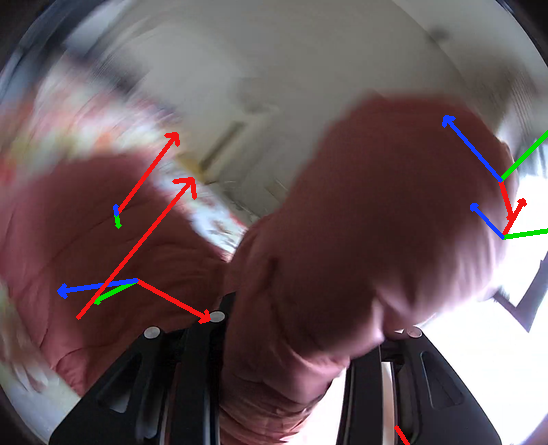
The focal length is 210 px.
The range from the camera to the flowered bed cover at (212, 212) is 46.2 cm.
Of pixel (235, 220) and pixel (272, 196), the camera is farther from pixel (272, 196).
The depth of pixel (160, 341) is 6.1 cm.
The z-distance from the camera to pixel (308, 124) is 108.1 cm.
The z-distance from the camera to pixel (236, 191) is 117.3 cm.
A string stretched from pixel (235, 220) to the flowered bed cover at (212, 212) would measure 8.0 cm.
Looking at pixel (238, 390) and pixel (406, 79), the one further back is pixel (406, 79).
